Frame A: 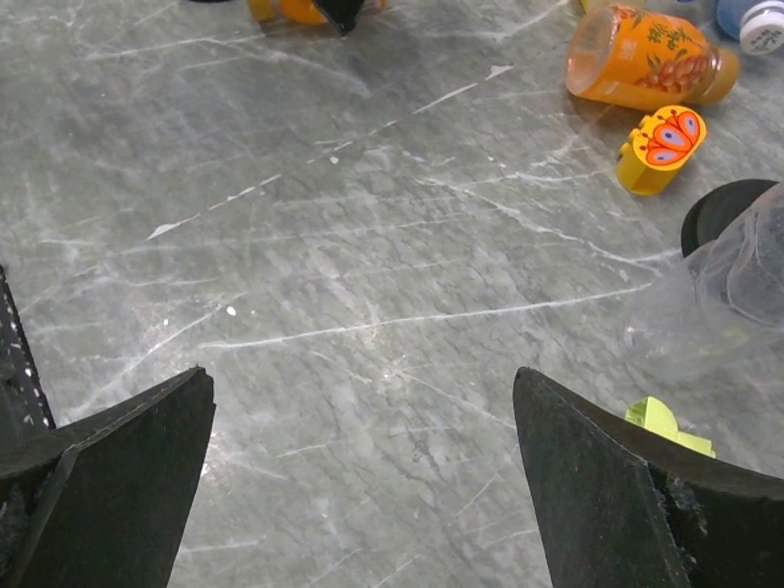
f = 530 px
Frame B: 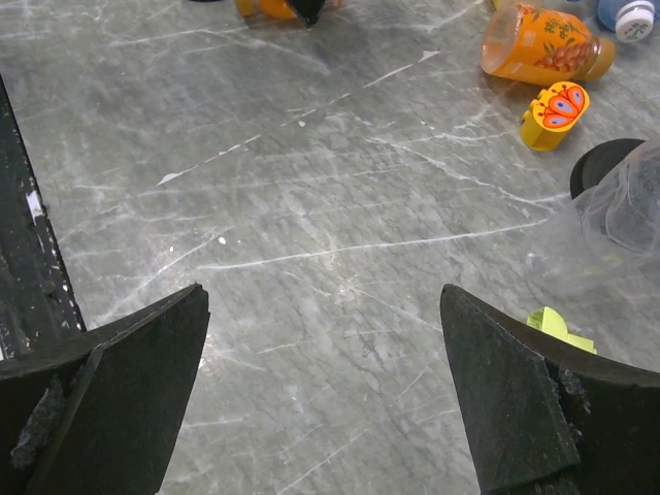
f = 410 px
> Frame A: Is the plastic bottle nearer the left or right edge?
Right
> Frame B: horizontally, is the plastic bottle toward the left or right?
Right
